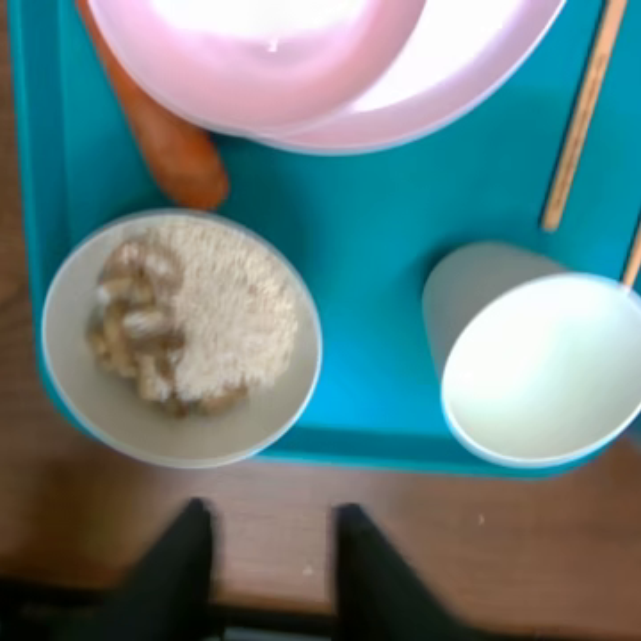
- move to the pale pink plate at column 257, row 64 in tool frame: 0.01 meters to the left, 0.06 meters up and 0.19 meters forward
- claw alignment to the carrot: 0.04 meters to the left and 0.03 meters up
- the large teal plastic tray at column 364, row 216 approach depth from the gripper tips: 0.19 meters
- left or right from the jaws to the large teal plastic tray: Right
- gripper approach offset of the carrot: 0.17 meters
